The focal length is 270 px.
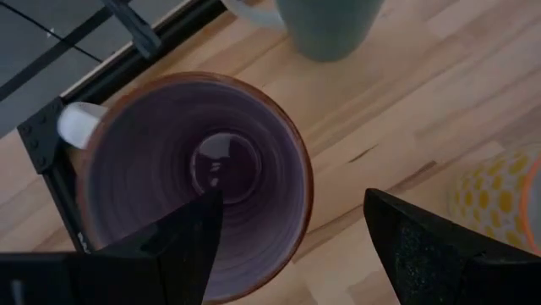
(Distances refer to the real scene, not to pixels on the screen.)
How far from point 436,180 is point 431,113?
0.060 metres

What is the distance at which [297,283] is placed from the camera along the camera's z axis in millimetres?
249

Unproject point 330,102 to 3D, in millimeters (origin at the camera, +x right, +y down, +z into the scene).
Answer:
(54, -50, 260)

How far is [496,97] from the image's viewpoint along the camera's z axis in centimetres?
23.5

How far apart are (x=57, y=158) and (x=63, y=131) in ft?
0.173

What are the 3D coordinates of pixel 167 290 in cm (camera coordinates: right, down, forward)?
(-2.4, 3.1, 6.3)

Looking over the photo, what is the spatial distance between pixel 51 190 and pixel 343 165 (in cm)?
30.1

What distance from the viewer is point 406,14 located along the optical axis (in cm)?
25.5

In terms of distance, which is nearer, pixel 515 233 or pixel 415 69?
pixel 515 233

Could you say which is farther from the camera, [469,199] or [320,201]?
[320,201]

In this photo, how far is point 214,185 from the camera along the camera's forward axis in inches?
6.59

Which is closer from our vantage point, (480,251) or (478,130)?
(480,251)

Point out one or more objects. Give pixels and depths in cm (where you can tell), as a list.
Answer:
- white handle (78, 124): 25.2 cm
- purple mug (194, 169)

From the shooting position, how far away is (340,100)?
25.8cm

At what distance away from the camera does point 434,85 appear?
0.245 metres

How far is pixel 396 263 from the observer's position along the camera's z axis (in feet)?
0.278

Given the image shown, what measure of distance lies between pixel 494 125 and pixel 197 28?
11.68 inches

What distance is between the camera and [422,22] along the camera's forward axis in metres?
0.252
